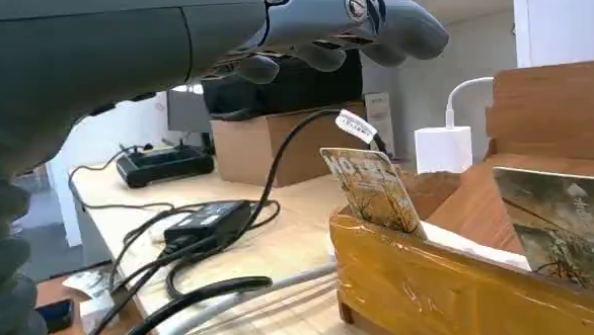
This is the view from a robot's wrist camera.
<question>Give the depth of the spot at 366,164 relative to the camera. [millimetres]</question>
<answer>209 millimetres</answer>
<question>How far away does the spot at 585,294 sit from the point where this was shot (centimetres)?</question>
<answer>13.6 centimetres</answer>
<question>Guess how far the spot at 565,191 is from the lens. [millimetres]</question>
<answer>121 millimetres</answer>
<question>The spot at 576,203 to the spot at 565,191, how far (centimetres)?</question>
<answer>0.5 centimetres</answer>
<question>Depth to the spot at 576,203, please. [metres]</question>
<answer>0.121 metres</answer>
